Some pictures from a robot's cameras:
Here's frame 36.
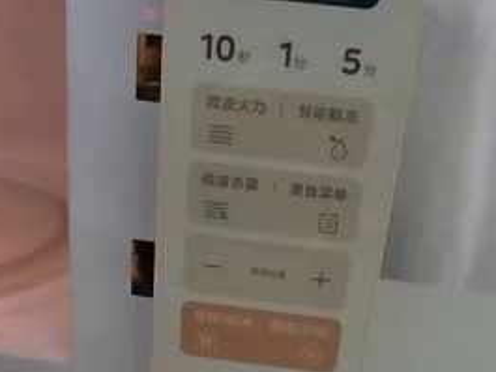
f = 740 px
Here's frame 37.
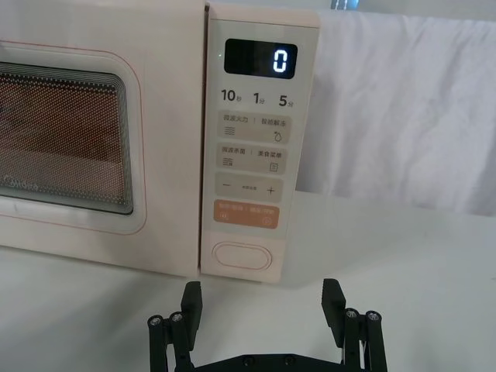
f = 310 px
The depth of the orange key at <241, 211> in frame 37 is 0.27 metres.
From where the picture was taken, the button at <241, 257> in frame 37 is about 0.29 metres away.
